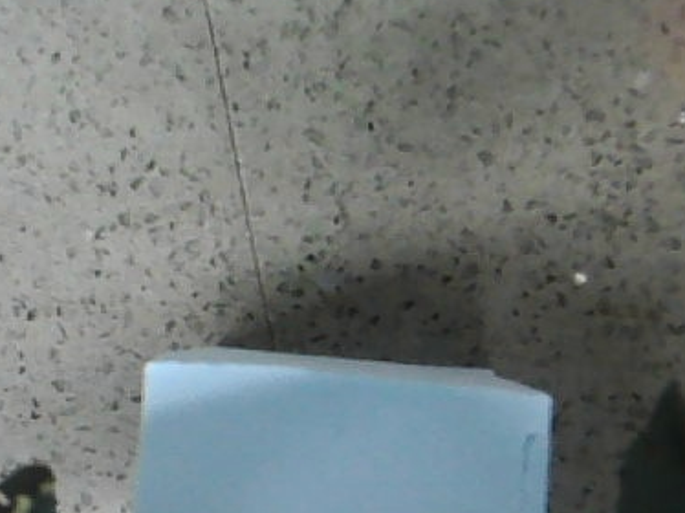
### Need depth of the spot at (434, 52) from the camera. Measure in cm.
roughly 19.5 cm

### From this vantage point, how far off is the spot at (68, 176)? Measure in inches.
roughly 7.6 in

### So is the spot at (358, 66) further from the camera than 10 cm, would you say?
yep

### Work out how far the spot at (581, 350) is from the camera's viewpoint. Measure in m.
roughly 0.189 m

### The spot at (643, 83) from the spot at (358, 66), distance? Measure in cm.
roughly 6.0 cm

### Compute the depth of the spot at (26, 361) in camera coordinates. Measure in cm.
roughly 18.8 cm

